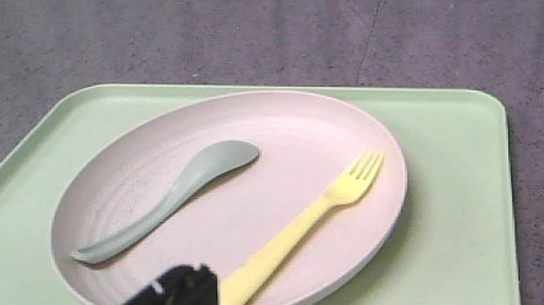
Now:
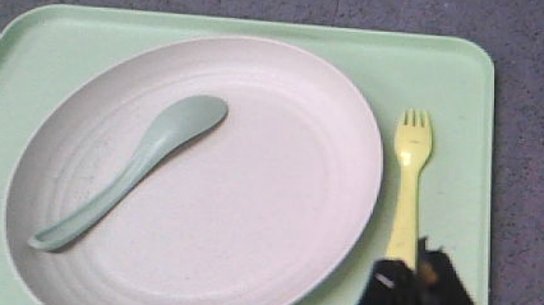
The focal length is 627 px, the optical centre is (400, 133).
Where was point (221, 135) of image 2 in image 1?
[253, 173]
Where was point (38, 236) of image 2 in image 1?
[81, 251]
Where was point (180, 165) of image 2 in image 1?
[214, 199]
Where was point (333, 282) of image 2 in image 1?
[364, 287]
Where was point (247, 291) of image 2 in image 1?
[278, 298]
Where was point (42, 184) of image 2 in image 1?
[84, 213]
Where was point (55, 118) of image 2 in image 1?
[101, 158]
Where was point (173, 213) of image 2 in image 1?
[206, 237]
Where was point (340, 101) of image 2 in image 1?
[364, 138]
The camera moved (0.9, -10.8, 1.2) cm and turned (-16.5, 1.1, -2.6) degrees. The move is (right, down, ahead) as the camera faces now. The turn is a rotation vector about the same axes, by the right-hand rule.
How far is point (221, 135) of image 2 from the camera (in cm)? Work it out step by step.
Same point in image 1: (253, 173)
Lens distortion: small
With the camera's turn undone = (253, 173) rotated by (16.5, -1.1, 2.6) degrees = (239, -18)
Disparity in y = -18 - 135 = -153 px
Pixels from centre = -18 - 133 = -151 px
Depth = (focal length · move down - pixels from centre · move ahead) / disparity = (627 · (-10.8) - (-151) · 1.2) / (-153) = (-6771.6 - (-181.2)) / (-153) = -6590.4 / (-153) = 43.1 cm
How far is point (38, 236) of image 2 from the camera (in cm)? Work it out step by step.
Same point in image 1: (81, 251)
Lens distortion: small
With the camera's turn undone = (81, 251) rotated by (16.5, -1.1, 2.6) degrees = (68, 54)
Disparity in y = 54 - 236 = -182 px
Pixels from centre = 54 - 133 = -79 px
Depth = (focal length · move down - pixels from centre · move ahead) / disparity = (627 · (-10.8) - (-79) · 1.2) / (-182) = (-6771.6 - (-94.8)) / (-182) = -6676.8 / (-182) = 36.7 cm
